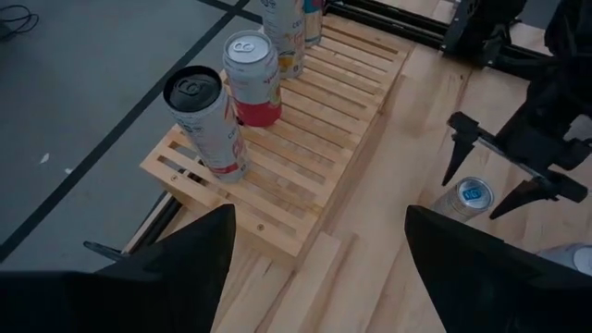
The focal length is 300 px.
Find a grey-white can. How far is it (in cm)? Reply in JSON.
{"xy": [467, 200], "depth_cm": 42.1}
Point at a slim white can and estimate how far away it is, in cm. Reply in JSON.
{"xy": [289, 18], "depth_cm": 37.9}
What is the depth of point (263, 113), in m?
0.405
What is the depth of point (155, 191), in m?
1.481
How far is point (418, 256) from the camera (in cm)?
9.9
